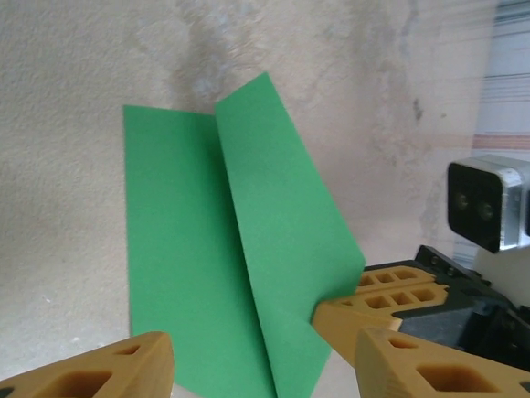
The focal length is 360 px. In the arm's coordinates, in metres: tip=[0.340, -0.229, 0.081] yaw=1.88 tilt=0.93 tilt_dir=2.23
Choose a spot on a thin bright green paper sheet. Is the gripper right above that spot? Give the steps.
Thin bright green paper sheet: pixel (249, 353)
Where the gripper would land: (124, 285)
Offset right in the image: about 0.065 m
Offset up in the image: about -0.056 m
Image right, in the arm's axes = (cos(yaw), sin(yaw)) = (cos(1.88), sin(1.88)) = (-0.304, 0.953)
Image up, in the arm's axes = (-sin(yaw), cos(yaw)) = (-0.953, -0.304)
Move = offset right * image right + offset up * image up = 0.065 * (-0.304, 0.953) + (-0.056) * (-0.953, -0.304) = (0.034, 0.079) m
Goal = tip + move = (0.340, -0.229) + (0.034, 0.079) = (0.374, -0.150) m
Distance to move = sqrt(0.034^2 + 0.079^2) = 0.086 m
Lined up (within 0.02 m)? 0.086 >= 0.02, so no
